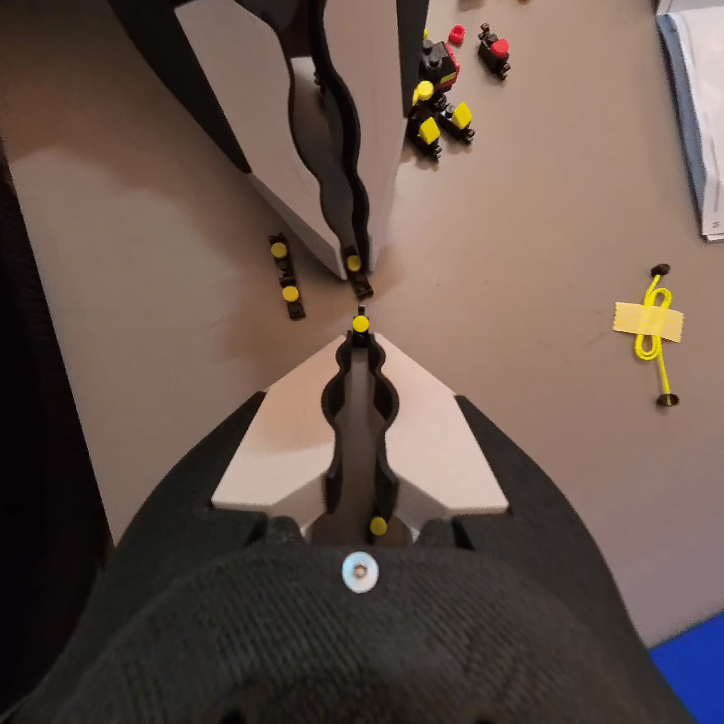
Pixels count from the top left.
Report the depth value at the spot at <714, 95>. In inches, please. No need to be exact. 6
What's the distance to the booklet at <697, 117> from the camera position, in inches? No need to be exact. 6
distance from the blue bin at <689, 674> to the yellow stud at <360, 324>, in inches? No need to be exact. 8
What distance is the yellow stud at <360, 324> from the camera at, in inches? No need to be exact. 6
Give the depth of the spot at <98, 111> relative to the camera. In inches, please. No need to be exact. 7
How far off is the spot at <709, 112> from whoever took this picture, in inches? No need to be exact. 6
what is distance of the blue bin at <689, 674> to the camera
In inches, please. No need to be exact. 5
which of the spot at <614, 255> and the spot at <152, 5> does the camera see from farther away spot at <614, 255>
